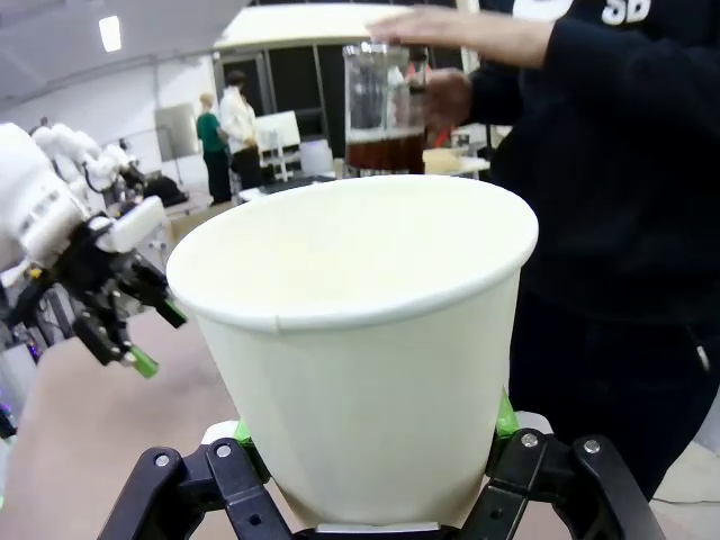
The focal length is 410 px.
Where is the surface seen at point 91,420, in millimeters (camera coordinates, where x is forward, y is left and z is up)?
(460, 371, -194)

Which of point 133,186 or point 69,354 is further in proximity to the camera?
point 133,186

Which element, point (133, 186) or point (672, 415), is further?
point (133, 186)

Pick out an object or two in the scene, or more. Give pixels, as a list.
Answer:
- drink (385,145)
- cup (361,338)

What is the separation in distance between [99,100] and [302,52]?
3430 millimetres

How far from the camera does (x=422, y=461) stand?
3.21 inches

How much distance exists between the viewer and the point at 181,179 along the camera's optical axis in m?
5.847

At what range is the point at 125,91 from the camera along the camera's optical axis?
4.981m

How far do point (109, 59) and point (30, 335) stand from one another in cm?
464.7

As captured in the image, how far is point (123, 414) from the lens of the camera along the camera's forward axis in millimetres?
472

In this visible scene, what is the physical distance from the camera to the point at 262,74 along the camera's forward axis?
6.047 meters

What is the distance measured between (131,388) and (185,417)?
137 mm

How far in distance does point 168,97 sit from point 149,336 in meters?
6.080

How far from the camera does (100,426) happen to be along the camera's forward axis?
447 millimetres

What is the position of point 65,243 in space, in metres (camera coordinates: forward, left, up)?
(0.335, 0.293, 0.036)

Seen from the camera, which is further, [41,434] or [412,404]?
[41,434]

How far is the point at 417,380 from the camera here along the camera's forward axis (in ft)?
0.228

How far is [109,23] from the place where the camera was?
3272 millimetres
